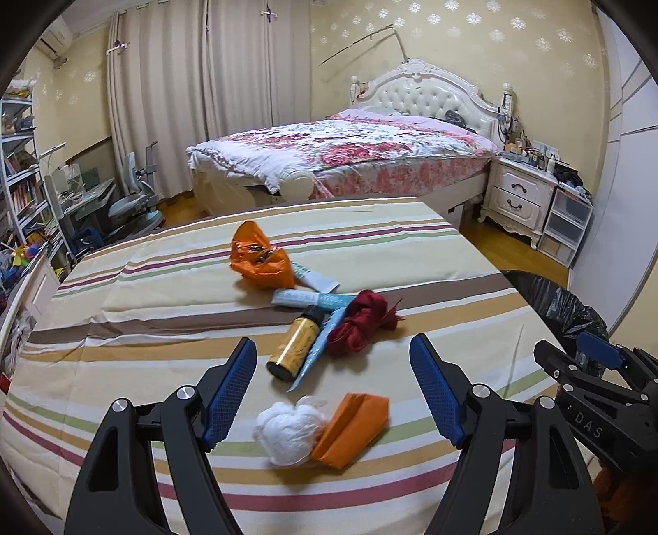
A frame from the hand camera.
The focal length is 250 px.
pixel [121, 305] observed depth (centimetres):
24.4
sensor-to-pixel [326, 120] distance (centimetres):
214.1
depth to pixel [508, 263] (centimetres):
131.1
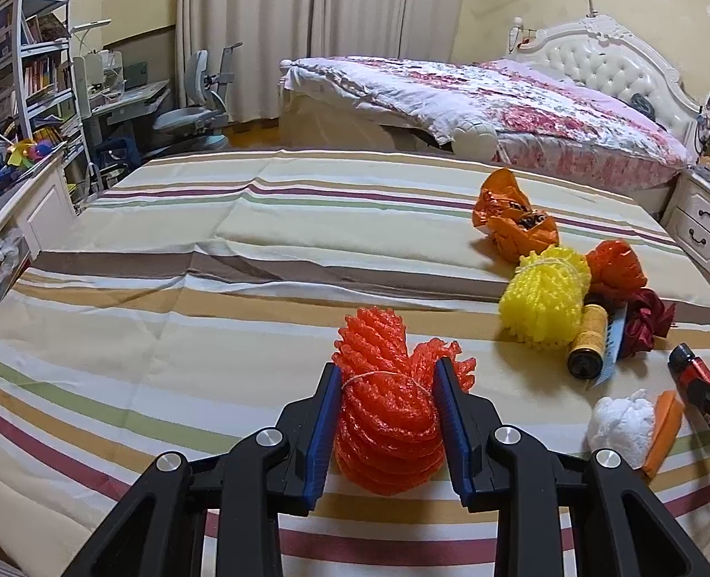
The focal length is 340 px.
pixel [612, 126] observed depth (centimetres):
96.5
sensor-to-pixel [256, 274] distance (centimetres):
23.5
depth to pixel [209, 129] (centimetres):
206.1
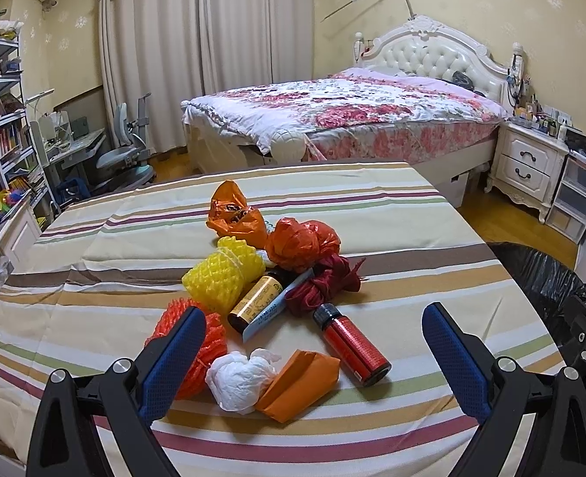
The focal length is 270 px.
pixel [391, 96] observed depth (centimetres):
117.4
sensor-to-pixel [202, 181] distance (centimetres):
45.5
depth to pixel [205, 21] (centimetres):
196.3
